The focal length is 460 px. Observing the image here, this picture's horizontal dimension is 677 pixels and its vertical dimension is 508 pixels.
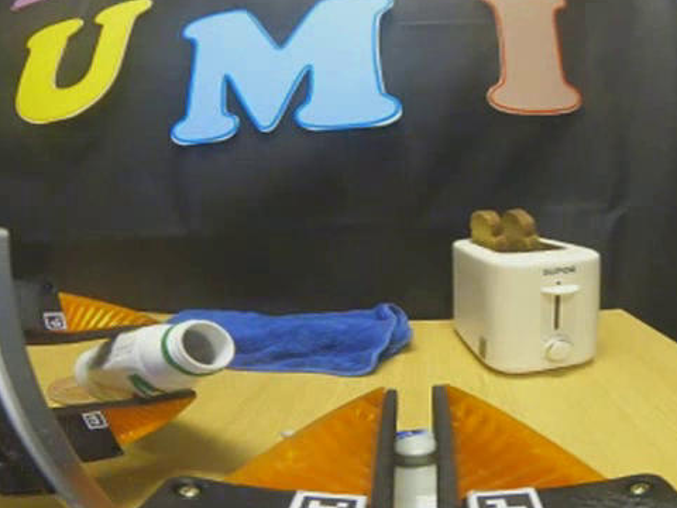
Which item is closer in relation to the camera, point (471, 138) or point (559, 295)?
point (559, 295)

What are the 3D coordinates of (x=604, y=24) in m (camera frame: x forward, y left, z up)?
(0.555, -0.435, 0.432)

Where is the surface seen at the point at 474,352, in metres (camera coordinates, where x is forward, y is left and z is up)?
(0.504, -0.160, -0.135)

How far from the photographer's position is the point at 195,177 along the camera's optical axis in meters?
0.680

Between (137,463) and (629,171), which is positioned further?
(629,171)

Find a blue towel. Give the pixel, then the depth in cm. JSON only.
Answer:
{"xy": [312, 337], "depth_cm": 53.8}

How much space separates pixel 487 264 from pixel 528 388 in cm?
15.0

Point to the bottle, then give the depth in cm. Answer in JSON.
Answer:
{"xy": [158, 356], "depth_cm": 20.1}

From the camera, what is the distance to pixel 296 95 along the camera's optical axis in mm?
633

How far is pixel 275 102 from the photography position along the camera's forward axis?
63.9cm

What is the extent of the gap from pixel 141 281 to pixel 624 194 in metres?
0.821

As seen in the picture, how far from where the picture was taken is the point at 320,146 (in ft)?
2.097

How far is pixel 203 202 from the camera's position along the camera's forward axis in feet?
2.246

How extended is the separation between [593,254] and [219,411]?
405 millimetres

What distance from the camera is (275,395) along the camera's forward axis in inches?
17.22

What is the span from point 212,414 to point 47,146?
26.74 inches

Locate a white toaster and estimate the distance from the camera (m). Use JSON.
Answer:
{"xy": [528, 304], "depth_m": 0.401}

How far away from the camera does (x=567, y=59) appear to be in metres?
0.576

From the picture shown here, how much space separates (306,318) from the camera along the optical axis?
0.590 metres

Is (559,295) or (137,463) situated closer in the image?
(137,463)
